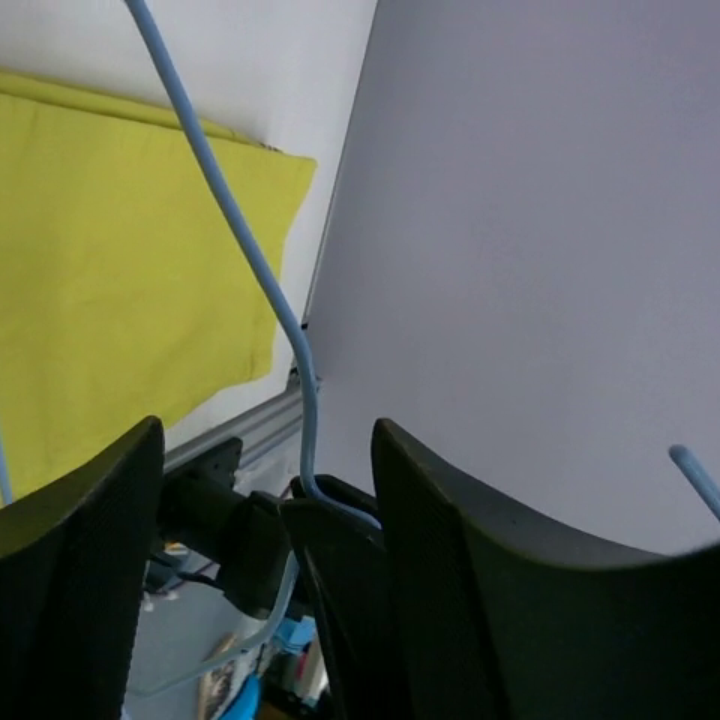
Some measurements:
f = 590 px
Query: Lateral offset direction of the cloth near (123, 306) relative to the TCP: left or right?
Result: Left
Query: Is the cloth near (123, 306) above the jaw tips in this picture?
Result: Yes
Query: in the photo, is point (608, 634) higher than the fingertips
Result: No
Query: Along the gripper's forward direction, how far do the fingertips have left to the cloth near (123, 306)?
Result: 17.0 cm
